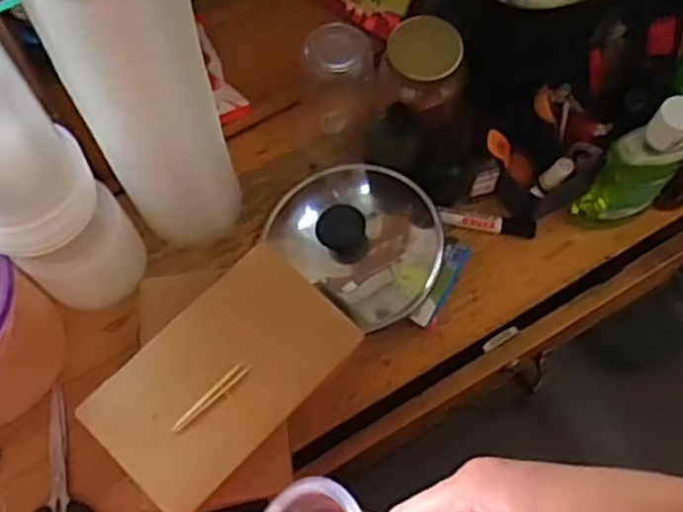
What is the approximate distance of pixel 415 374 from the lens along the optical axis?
64.8 centimetres

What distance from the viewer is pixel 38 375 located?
63.8 centimetres

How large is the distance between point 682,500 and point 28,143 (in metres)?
0.42

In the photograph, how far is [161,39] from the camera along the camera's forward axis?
0.45 m

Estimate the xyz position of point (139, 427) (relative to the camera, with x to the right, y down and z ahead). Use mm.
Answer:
(-141, 120, 515)

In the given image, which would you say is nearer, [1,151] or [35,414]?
[1,151]

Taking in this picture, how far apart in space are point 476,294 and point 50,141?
1.247 feet

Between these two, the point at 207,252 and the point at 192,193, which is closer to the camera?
the point at 192,193

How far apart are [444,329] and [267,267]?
0.19 m

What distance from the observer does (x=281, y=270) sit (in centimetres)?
55.7

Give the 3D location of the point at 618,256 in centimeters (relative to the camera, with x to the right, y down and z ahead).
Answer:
(26.0, 0.0, 68.0)

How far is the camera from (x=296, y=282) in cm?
55.6

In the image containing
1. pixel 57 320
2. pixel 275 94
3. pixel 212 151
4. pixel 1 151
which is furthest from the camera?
pixel 275 94

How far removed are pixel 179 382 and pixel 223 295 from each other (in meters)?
0.07

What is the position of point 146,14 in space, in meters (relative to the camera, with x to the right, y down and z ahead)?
(-0.113, -0.141, 0.423)

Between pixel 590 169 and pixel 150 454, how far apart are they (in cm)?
42.9

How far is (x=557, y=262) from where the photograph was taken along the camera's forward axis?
0.67m

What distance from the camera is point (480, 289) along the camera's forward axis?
666mm

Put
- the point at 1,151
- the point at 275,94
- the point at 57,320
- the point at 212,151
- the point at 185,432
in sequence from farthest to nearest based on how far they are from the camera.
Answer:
the point at 275,94 → the point at 57,320 → the point at 212,151 → the point at 185,432 → the point at 1,151

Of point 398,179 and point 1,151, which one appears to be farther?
point 398,179

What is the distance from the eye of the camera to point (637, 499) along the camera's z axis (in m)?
0.29

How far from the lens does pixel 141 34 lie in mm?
435

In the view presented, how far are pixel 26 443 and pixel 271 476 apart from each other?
0.22 m
